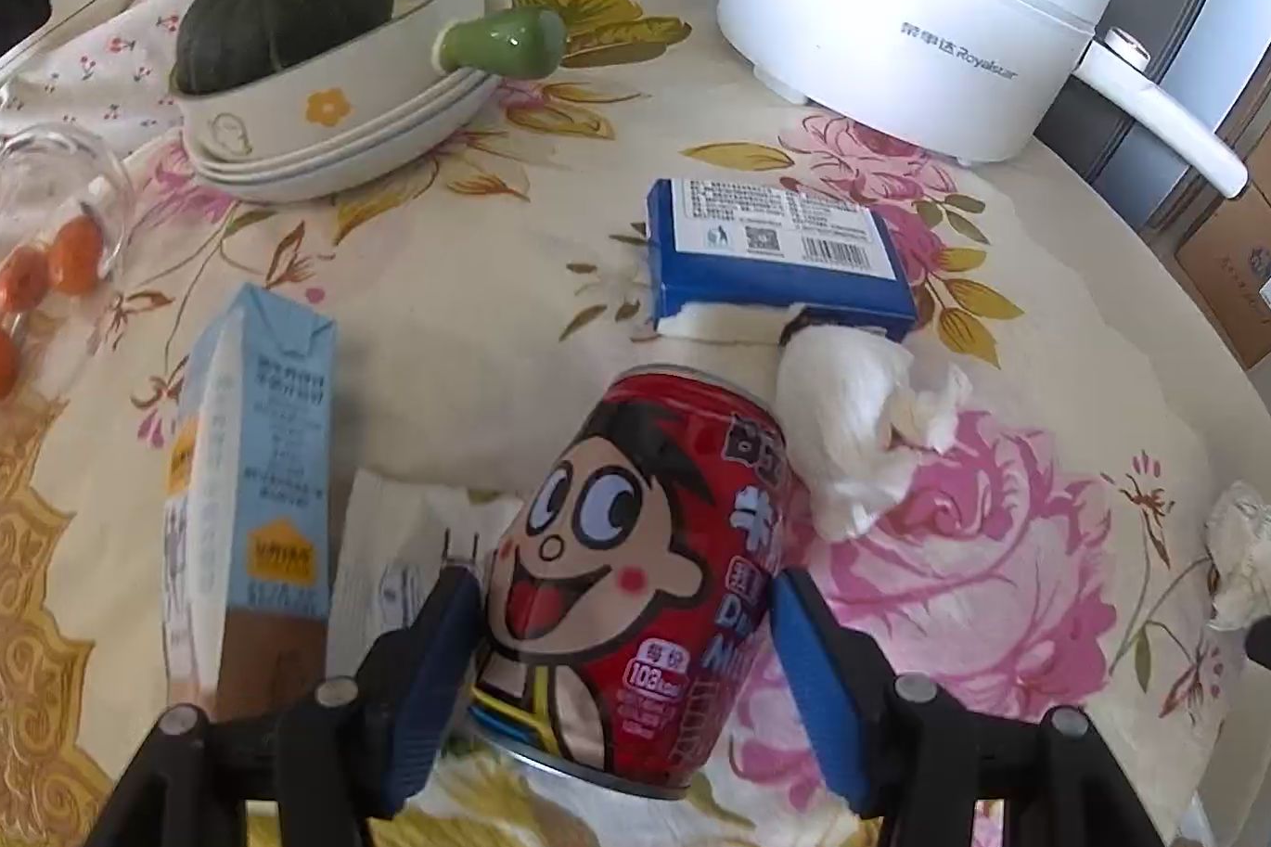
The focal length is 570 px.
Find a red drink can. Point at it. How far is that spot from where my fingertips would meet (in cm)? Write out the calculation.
Where the fingertips would meet: at (622, 584), depth ≈ 13.1 cm
Red drink can: at (637, 566), depth ≈ 10.2 cm
Ahead = object depth - fingertip depth = 10.2 - 13.1 = -2.9 cm
Right of the fingertips ≈ 0.3 cm
Down from the fingertips ≈ -1.1 cm
Distance = sqrt(ahead^2 + right^2 + down^2) = sqrt((-2.9)^2 + 0.3^2 + (-1.1)^2) = 3.1 cm
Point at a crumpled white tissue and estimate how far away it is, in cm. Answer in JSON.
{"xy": [861, 417], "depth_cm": 14.3}
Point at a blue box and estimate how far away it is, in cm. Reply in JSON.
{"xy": [777, 260], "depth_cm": 17.5}
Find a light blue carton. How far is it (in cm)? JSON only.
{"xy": [258, 455], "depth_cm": 11.9}
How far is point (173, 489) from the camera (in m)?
0.122
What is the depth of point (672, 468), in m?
0.110
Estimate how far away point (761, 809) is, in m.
0.130
